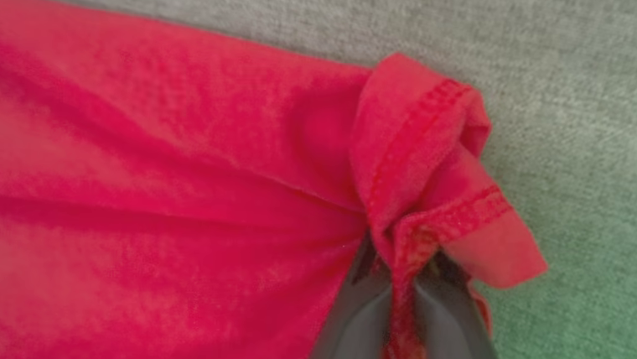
(1) closer to camera: the spot at (334, 83) or the spot at (49, 180)?
Solution: the spot at (334, 83)
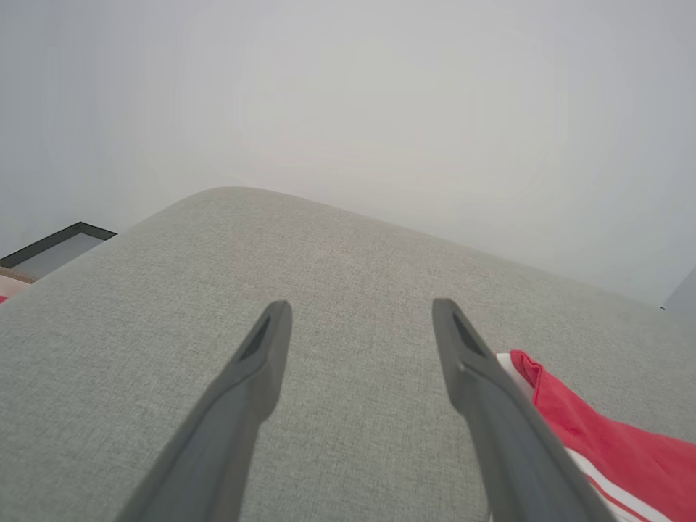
(2) closer to camera: the spot at (306, 163) or the spot at (297, 388)?
Solution: the spot at (297, 388)
